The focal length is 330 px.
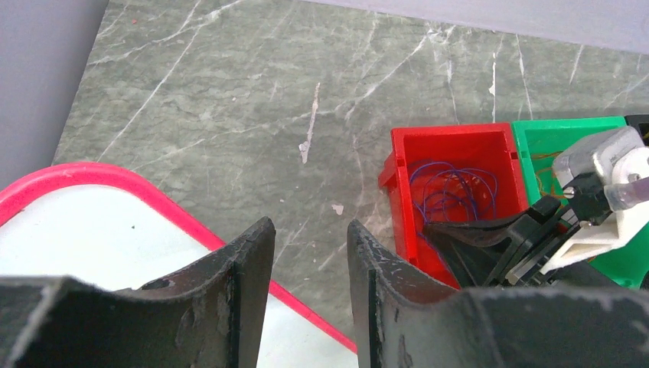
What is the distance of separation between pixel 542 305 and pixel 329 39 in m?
0.438

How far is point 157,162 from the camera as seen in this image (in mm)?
371

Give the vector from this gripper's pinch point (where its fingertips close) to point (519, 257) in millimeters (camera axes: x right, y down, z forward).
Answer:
(129, 27, 57)

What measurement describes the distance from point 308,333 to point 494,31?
448mm

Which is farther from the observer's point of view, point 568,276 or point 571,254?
point 568,276

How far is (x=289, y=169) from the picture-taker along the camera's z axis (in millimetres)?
379

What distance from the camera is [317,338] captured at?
0.220 metres

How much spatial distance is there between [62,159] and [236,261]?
0.386 m

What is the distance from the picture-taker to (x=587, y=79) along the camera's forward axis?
43.1 centimetres

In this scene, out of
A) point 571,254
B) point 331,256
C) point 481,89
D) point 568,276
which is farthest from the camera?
point 481,89

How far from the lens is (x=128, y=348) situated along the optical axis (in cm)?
4.3

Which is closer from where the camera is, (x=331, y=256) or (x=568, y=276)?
(x=568, y=276)

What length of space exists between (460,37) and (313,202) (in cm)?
29.6

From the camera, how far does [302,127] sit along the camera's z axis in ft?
1.284

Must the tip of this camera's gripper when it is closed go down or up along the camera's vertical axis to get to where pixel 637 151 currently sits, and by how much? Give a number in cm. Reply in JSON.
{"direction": "up", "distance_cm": 3.4}

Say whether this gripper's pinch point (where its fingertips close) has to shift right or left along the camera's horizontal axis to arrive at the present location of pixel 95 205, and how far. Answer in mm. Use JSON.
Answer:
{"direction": "left", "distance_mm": 68}

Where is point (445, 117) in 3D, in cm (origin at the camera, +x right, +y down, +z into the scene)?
(15.0, -8.4, 40.6)

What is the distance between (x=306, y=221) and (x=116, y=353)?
325 mm

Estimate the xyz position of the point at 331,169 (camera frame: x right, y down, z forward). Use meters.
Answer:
(0.009, -0.019, 0.381)

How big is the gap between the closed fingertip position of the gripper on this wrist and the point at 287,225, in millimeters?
218

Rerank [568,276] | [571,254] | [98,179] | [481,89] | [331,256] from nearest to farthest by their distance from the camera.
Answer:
[98,179] < [571,254] < [568,276] < [331,256] < [481,89]

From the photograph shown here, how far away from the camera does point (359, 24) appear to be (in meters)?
0.430

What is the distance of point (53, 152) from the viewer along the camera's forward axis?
1.217 feet

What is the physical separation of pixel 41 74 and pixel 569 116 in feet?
2.085

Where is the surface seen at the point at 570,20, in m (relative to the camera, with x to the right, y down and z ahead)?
(0.330, -0.221, 0.437)

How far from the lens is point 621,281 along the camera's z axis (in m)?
0.325
